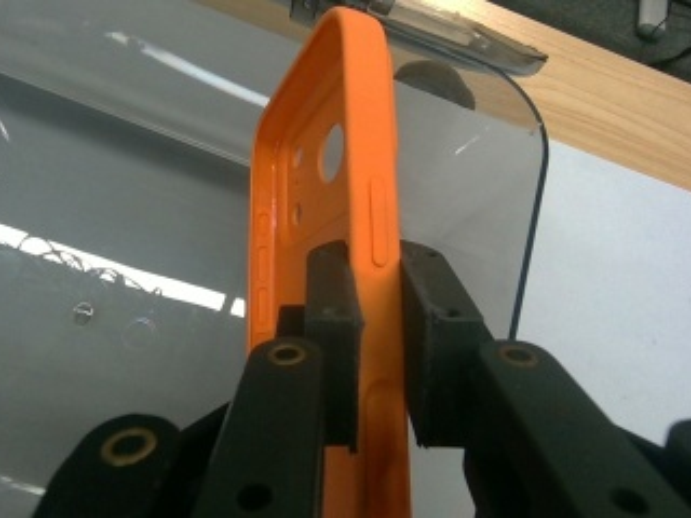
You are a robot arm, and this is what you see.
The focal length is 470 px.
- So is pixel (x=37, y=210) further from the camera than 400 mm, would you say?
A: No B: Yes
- A: No
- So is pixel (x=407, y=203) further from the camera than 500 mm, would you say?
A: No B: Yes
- A: No
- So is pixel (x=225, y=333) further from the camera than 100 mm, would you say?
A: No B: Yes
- B: Yes
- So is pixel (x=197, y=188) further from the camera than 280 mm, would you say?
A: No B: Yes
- A: No
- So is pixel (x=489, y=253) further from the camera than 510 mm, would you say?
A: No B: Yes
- A: No
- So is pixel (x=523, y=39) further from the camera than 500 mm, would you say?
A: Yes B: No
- B: No
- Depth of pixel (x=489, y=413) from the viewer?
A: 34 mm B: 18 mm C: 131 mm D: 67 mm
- D: 67 mm
